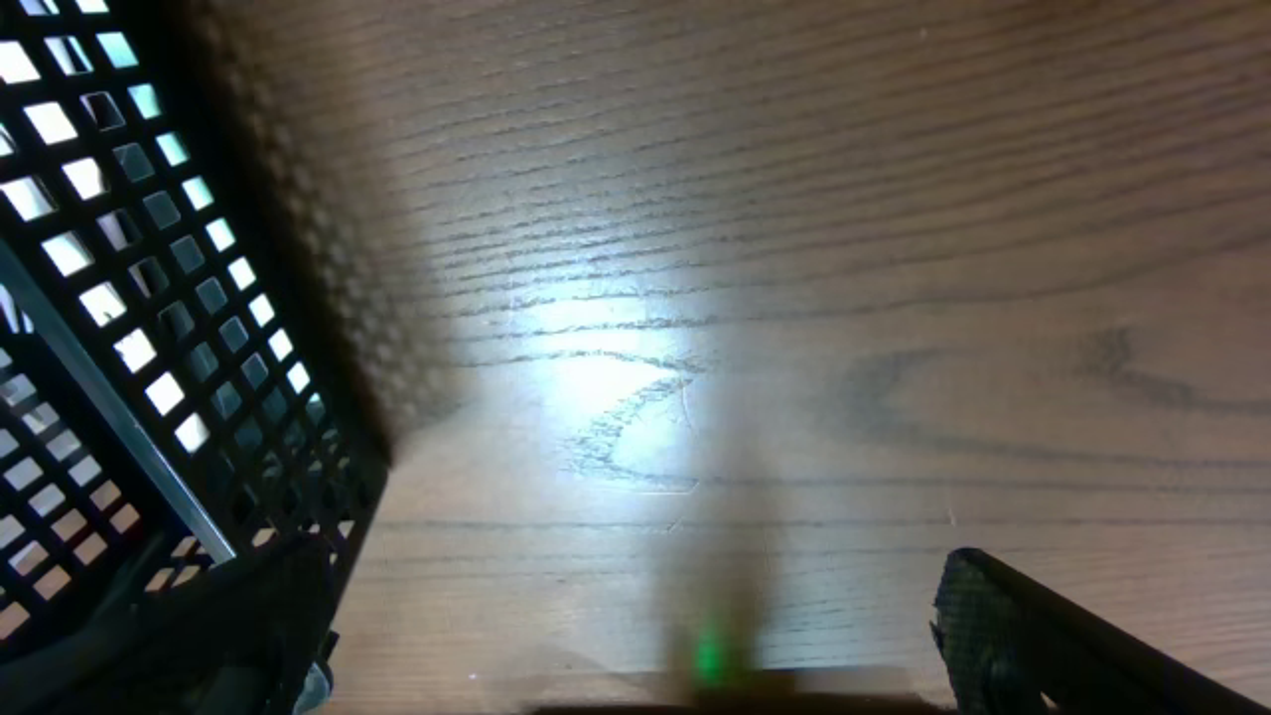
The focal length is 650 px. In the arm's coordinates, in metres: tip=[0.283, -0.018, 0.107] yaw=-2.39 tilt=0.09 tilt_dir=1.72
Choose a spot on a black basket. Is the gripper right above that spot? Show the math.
Black basket: at (187, 447)
Spot straight below the gripper: (653, 275)
Error right in the image ≈ -0.109 m
Error up in the image ≈ -0.017 m
Image right, in the arm's axes = (cos(yaw), sin(yaw)) = (cos(-2.39), sin(-2.39)) = (-0.731, -0.683)
Image up, in the arm's axes = (-sin(yaw), cos(yaw)) = (0.683, -0.731)
Move = error right × image right + error up × image up = -0.109 × (-0.731, -0.683) + (-0.017) × (0.683, -0.731) = (0.068, 0.087) m
Goal = tip + move = (0.283, -0.018) + (0.068, 0.087) = (0.351, 0.069) m
Length of the move = √(0.068² + 0.087²) = 0.110 m
Lined up (within 0.02 m)? 0.110 ≥ 0.02, so no
